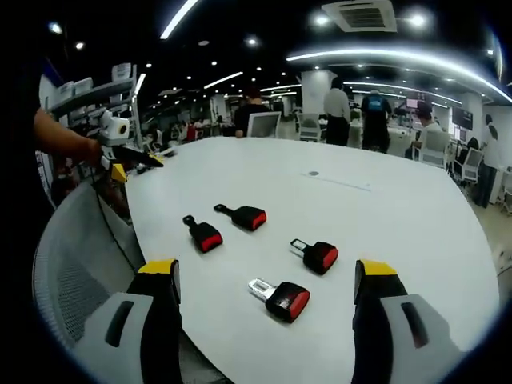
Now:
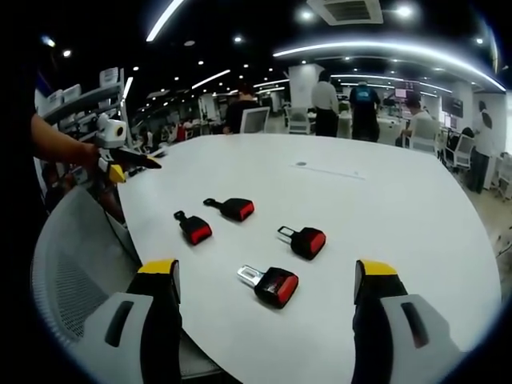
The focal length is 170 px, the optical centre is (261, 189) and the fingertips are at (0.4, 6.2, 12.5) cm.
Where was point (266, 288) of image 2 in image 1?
[279, 303]
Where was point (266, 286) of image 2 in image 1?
[278, 300]
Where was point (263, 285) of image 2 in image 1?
[275, 299]
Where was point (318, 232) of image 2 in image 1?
[331, 247]
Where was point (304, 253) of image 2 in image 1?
[316, 267]
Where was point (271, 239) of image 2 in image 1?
[283, 252]
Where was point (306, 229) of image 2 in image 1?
[318, 243]
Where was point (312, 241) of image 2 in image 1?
[325, 256]
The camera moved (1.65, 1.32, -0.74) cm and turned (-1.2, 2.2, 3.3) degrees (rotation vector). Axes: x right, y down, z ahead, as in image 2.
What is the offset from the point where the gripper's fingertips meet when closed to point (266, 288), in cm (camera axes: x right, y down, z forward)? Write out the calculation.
Same point in image 1: (279, 303)
Lens distortion: too large to triangulate
Depth by eye ~ 19.2 cm
Right of the camera ~ 0.7 cm
Down from the camera ~ 12.7 cm
Offset = (right, down, depth) - fingertips = (0.7, 12.7, 19.2) - (0.4, 6.2, 12.5) = (0.3, 6.5, 6.7) cm
Would closing now pinch that exact spot? no
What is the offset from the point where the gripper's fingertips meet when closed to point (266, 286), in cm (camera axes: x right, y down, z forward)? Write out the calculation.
Same point in image 1: (278, 300)
Lens distortion: too large to triangulate
Depth by eye ~ 19.6 cm
Right of the camera ~ 0.6 cm
Down from the camera ~ 12.6 cm
Offset = (right, down, depth) - fingertips = (0.6, 12.6, 19.6) - (0.4, 6.2, 12.5) = (0.2, 6.4, 7.1) cm
Would closing now pinch that exact spot? no
